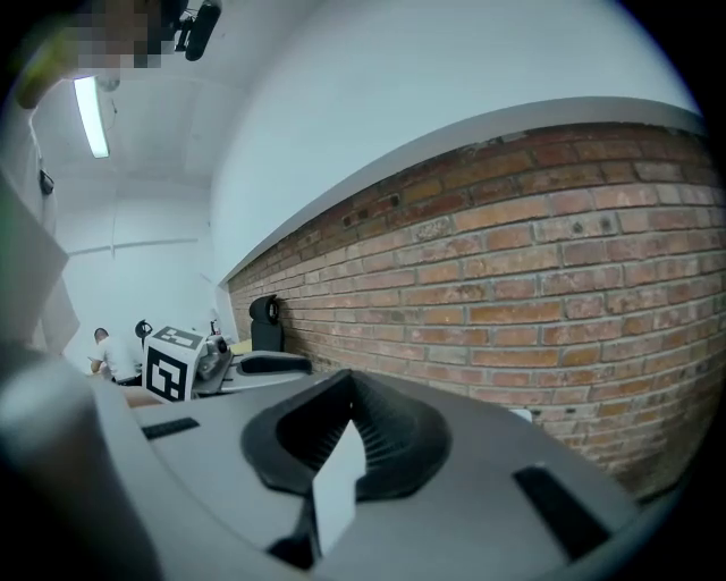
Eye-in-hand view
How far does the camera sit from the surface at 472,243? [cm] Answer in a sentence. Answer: In camera coordinates, the surface at 472,243 has a depth of 36.3 cm.
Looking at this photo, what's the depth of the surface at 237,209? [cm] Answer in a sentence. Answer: The depth of the surface at 237,209 is 96.6 cm.
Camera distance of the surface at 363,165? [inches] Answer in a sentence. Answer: The surface at 363,165 appears at a camera distance of 14.0 in.
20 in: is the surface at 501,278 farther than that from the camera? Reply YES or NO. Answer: NO
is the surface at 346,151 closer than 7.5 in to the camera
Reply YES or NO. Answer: NO
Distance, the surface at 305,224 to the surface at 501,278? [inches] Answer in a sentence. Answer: The straight-line distance between the surface at 305,224 and the surface at 501,278 is 29.6 in.
